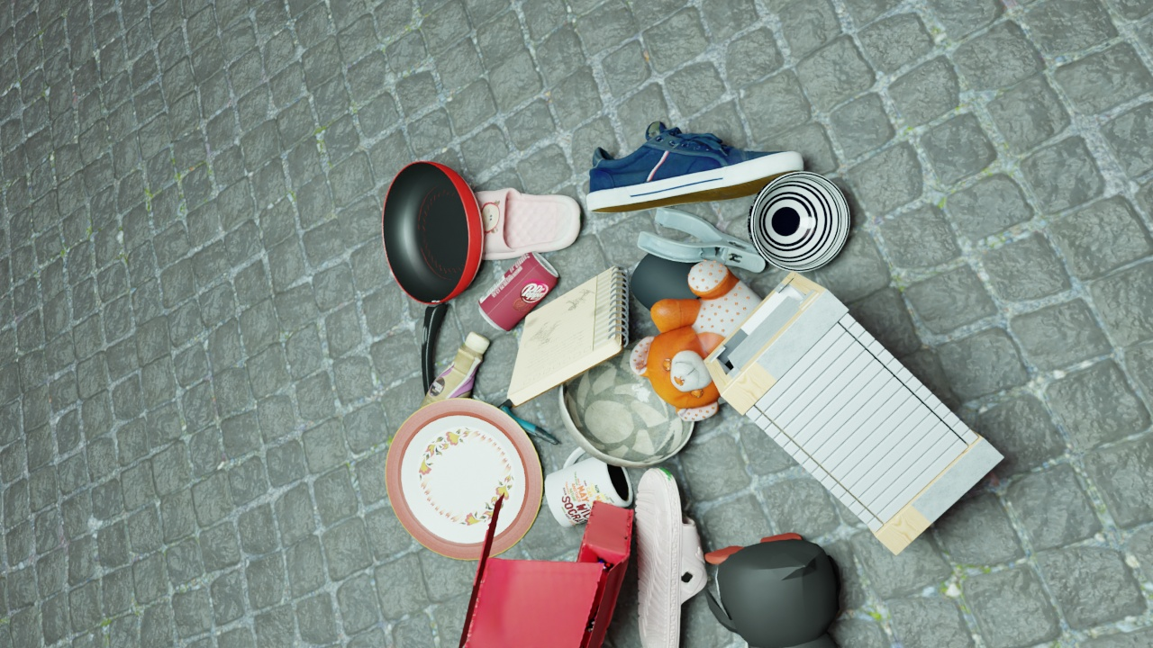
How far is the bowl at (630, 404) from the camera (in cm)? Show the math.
Edges: (582, 373), (663, 462)
Actual span ~ 15.4 cm
Span in the image = sqrt((663 - 582)**2 + (462 - 373)**2) = 120 px
Focal length ~ 830 px
Depth = focal length * actual span / span in the image = 830 * 15.4 / 120 = 106.5 cm
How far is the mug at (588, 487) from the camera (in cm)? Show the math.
Edges: (545, 499), (625, 470)
Actual span ~ 11.2 cm
Span in the image = sqrt((625 - 545)**2 + (499 - 470)**2) = 85 px
Depth = focal length * actual span / span in the image = 830 * 11.2 / 85 = 109.4 cm
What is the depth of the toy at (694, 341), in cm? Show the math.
Edges: (720, 263), (666, 402)
Actual span ~ 17.9 cm
Span in the image = sqrt((720 - 666)**2 + (402 - 263)**2) = 149 px
Depth = focal length * actual span / span in the image = 830 * 17.9 / 149 = 99.7 cm
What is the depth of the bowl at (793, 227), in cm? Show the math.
Edges: (747, 221), (851, 221)
Actual span ~ 12.8 cm
Span in the image = 851 - 747 = 104 px
Depth = focal length * actual span / span in the image = 830 * 12.8 / 104 = 102.2 cm
